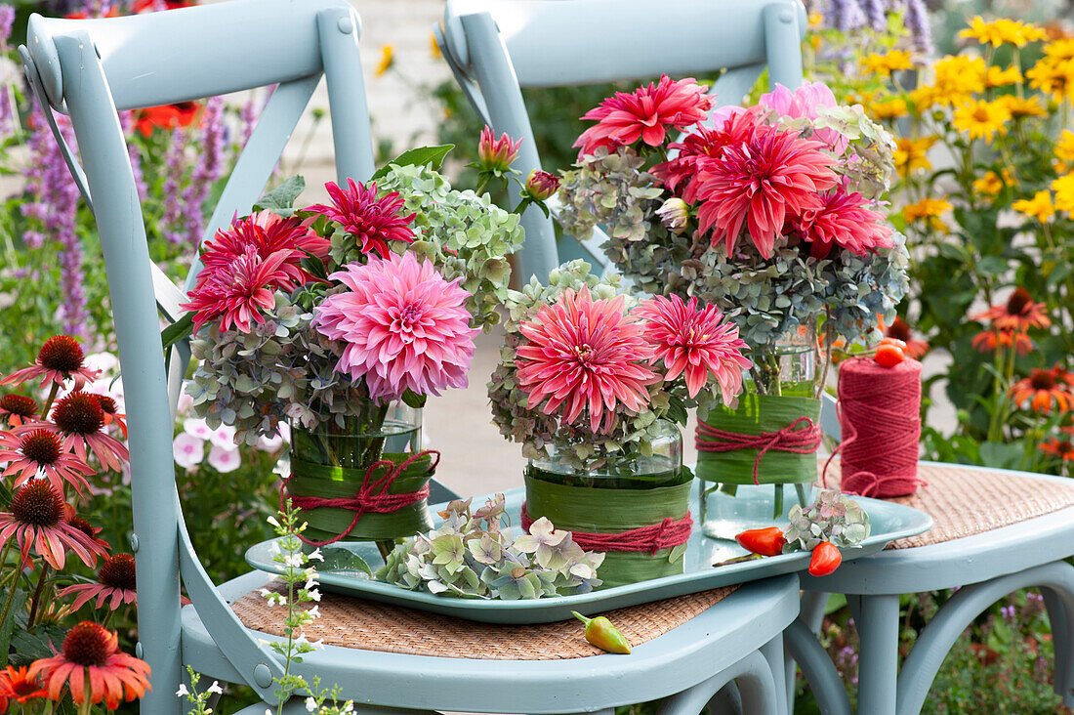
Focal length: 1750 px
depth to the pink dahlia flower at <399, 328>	113.3 cm.
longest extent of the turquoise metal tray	48.6 cm.
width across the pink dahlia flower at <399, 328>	10.9 cm.
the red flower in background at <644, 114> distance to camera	132.5 cm.
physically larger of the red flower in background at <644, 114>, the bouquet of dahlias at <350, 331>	The bouquet of dahlias.
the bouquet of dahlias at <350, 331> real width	19.3 cm.
